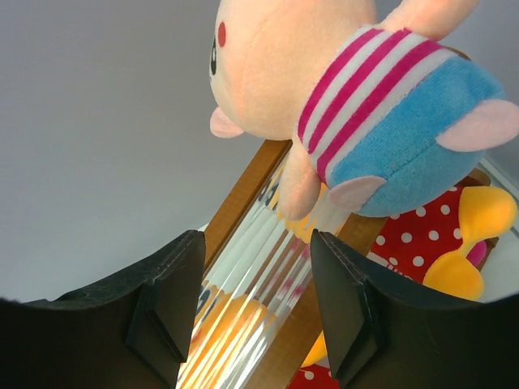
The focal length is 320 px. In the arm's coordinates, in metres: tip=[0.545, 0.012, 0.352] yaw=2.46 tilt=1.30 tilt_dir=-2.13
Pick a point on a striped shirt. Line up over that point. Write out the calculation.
Striped shirt: at (381, 64)
Spot straight below the gripper: (295, 262)
Offset right in the picture ≈ 0.067 m
Offset up in the picture ≈ 0.067 m
Picture right, in the arm's axes = (cos(yaw), sin(yaw)) = (cos(2.46), sin(2.46)) = (-0.777, 0.630)
Picture up, in the arm's axes = (-sin(yaw), cos(yaw)) = (-0.630, -0.777)
Move = offset right × picture right + offset up × picture up = 0.067 × (-0.777, 0.630) + 0.067 × (-0.630, -0.777) = (-0.094, -0.010) m
Target = tip + move = (0.545, 0.012) + (-0.094, -0.010) = (0.451, 0.002) m
Length of the move = √((-0.094)² + (-0.010)²) = 0.095 m
Lined up to begin with (within 0.02 m)? 0.095 ≥ 0.02, so no
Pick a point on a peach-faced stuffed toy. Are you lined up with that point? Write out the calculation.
Peach-faced stuffed toy: at (390, 117)
Spot straight below the gripper: (295, 262)
Offset right in the picture ≈ 0.067 m
Offset up in the picture ≈ 0.046 m
Picture right, in the arm's axes = (cos(yaw), sin(yaw)) = (cos(2.46), sin(2.46)) = (-0.777, 0.630)
Picture up, in the arm's axes = (-sin(yaw), cos(yaw)) = (-0.630, -0.777)
Move = offset right × picture right + offset up × picture up = 0.067 × (-0.777, 0.630) + 0.046 × (-0.630, -0.777) = (-0.081, 0.006) m
Target = tip + move = (0.545, 0.012) + (-0.081, 0.006) = (0.464, 0.018) m
Length of the move = √((-0.081)² + 0.006²) = 0.081 m
Lined up (within 0.02 m)? 0.081 ≥ 0.02, so no
